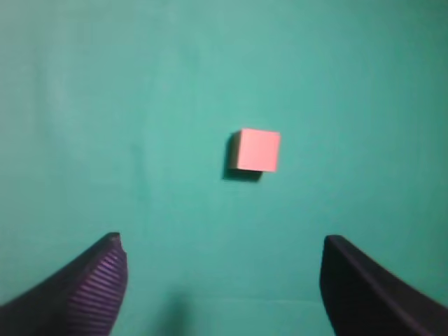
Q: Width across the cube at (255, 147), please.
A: 3.8 cm
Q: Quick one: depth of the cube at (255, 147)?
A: 26.5 cm
